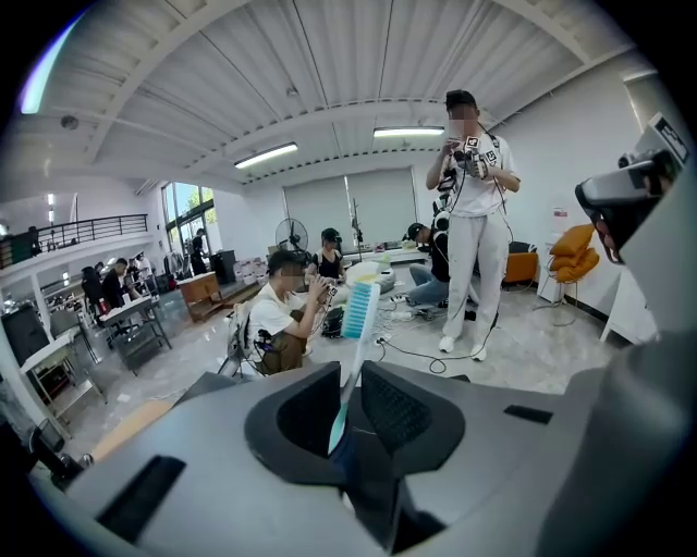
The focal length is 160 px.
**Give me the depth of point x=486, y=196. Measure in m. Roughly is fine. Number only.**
0.70

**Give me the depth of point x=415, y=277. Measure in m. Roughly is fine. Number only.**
2.22

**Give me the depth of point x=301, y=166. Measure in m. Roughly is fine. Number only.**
3.62

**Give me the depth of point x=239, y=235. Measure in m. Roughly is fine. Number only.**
4.14

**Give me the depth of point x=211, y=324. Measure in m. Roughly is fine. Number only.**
2.06

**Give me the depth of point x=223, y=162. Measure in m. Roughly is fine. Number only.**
2.37

